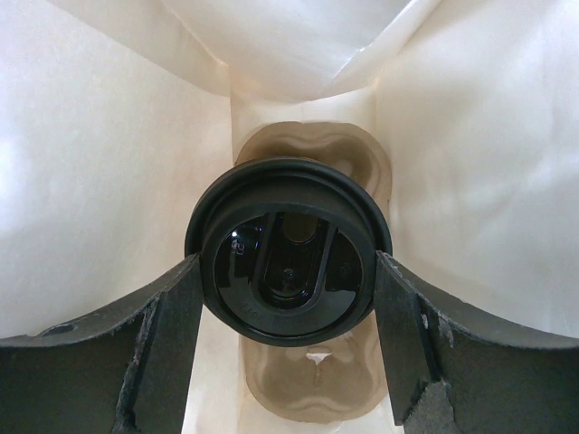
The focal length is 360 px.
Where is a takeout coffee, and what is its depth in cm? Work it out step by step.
Position in the image: (288, 236)
Opposite edges: (191, 218), (374, 280)
Apparent size = sqrt((374 - 191)**2 + (280 - 218)**2) = 193 px
Actual size ~ 7.9 cm
Depth = focal length * actual size / apparent size = 360 * 7.9 / 193 = 14.7 cm
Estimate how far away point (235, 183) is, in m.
0.14
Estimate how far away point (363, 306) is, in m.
0.15
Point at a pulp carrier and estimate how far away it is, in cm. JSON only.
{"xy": [312, 402], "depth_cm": 25.3}
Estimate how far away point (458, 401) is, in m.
0.07
